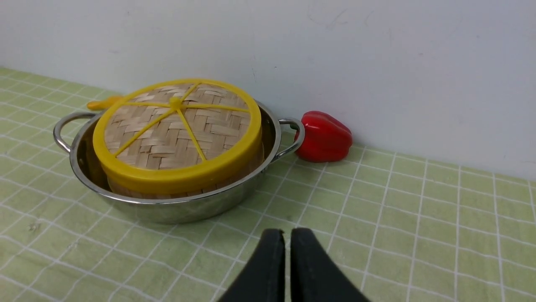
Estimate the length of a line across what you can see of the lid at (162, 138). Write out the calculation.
True size ~ 21.1 cm
Opposite edges: (95, 150), (260, 122)
Size in pixels = sqrt((260 - 95)**2 + (150 - 122)**2) = 167 px
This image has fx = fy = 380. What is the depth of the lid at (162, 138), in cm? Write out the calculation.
Distance = focal length * true size / size in pixels = 380 * 21.1 / 167 = 48.0 cm
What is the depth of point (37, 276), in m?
0.42
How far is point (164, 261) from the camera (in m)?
0.44
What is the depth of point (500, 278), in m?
0.43
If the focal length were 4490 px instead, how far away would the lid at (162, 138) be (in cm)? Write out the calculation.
Distance = focal length * true size / size in pixels = 4490 * 21.1 / 167 = 567.3 cm
